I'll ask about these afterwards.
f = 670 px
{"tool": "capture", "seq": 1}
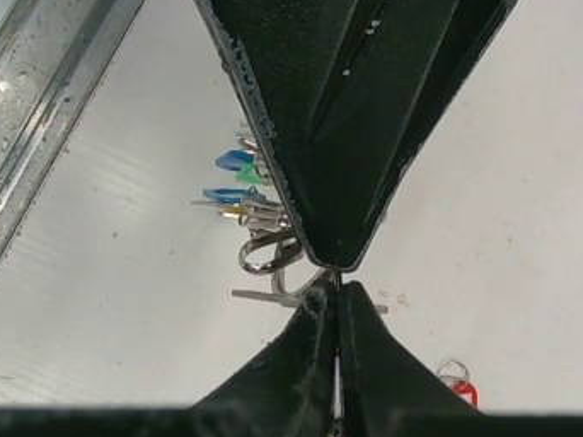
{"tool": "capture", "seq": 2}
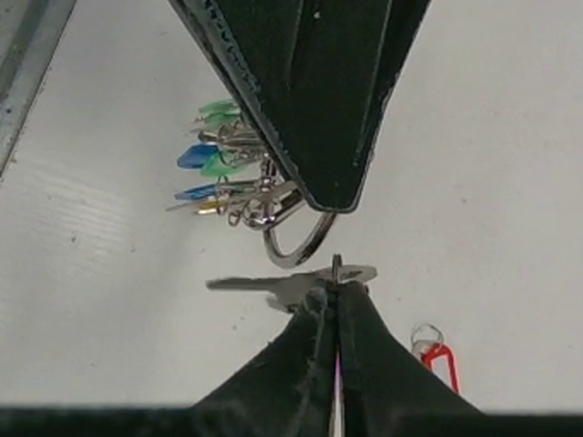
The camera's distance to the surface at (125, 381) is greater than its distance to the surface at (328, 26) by 19.7 cm.
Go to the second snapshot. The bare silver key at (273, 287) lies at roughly 37.5 cm from the camera.
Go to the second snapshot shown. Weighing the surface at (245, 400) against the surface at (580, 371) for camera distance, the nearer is the surface at (245, 400).
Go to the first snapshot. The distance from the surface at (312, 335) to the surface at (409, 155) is 6.1 cm.
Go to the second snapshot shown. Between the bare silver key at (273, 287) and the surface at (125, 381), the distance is 9.2 cm.
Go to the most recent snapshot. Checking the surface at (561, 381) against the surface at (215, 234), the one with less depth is the surface at (215, 234).
